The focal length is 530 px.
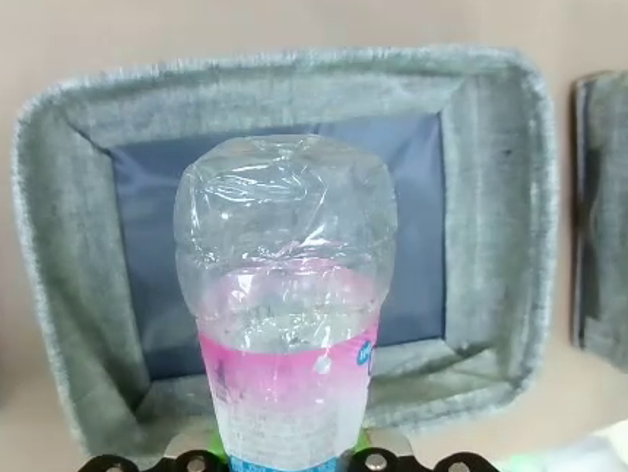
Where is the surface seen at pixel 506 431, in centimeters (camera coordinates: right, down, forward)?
(16.6, 16.2, 40.8)

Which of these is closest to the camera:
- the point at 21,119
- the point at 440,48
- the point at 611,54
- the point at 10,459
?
the point at 21,119

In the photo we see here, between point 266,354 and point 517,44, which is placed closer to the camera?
point 266,354

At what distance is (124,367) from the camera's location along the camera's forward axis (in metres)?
0.311

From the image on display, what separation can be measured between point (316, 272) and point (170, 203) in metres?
0.241

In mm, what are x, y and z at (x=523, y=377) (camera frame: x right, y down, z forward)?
(138, 89, 318)

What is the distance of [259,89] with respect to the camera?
1.001ft

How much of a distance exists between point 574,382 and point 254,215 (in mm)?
424

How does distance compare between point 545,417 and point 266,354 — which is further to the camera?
point 545,417

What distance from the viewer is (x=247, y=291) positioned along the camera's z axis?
8.8 cm

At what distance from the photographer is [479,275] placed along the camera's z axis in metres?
0.357

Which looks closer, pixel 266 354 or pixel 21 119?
pixel 266 354

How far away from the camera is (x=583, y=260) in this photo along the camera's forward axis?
376mm

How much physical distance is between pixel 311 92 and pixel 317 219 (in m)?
0.238

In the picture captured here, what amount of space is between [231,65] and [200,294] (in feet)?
0.554

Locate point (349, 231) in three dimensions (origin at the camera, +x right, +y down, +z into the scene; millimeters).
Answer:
(6, -1, 94)

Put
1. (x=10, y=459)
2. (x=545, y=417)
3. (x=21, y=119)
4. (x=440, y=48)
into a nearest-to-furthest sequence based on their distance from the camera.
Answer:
1. (x=21, y=119)
2. (x=440, y=48)
3. (x=10, y=459)
4. (x=545, y=417)

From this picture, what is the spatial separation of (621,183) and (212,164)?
1.060 ft

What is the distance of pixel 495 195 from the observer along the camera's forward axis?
34.0 cm

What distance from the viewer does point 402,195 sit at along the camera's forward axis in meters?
0.345

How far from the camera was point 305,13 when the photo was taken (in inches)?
12.48

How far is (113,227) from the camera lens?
0.304 meters

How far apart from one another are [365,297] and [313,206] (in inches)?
0.75
